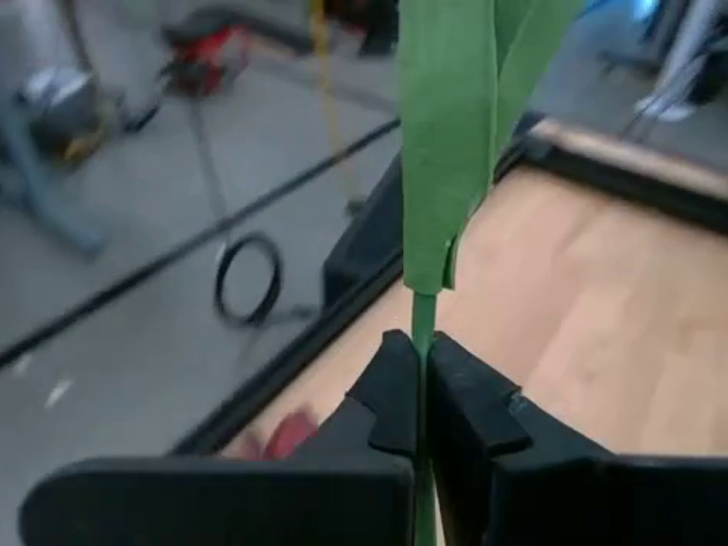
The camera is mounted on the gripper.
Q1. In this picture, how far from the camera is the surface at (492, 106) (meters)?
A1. 0.086 meters

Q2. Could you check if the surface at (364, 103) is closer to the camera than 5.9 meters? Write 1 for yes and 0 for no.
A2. 1

